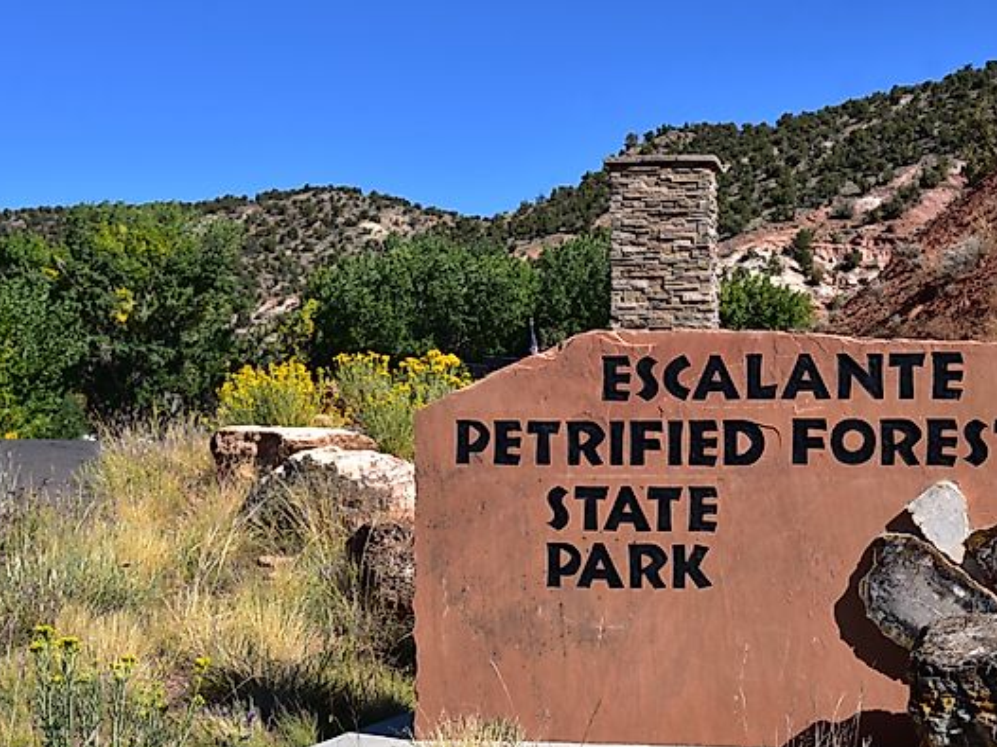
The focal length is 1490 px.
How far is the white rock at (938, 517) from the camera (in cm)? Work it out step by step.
Endpoints: (913, 498), (961, 563)
Physical size ≈ 31.5 cm
Apparent size = √((961 - 913)² + (563 - 498)²) = 81 px
Depth = focal length × physical size / apparent size = 1490 × 31.5 / 81 = 579.4 cm
